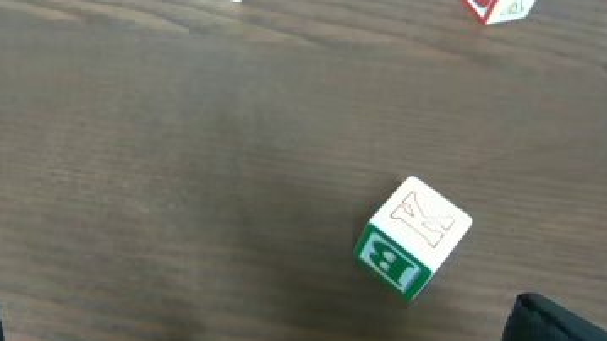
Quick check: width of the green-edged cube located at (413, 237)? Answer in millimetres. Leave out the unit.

30

